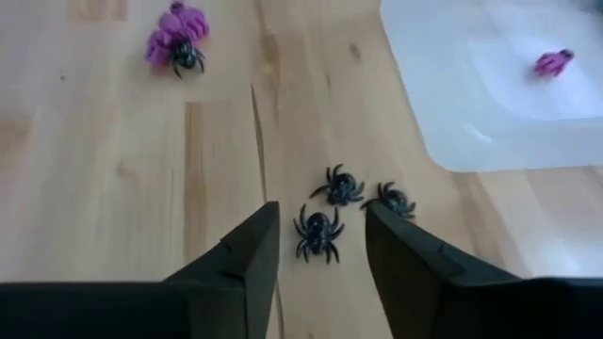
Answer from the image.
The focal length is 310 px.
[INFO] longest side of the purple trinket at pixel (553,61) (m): 0.032
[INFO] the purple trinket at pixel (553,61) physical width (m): 0.020
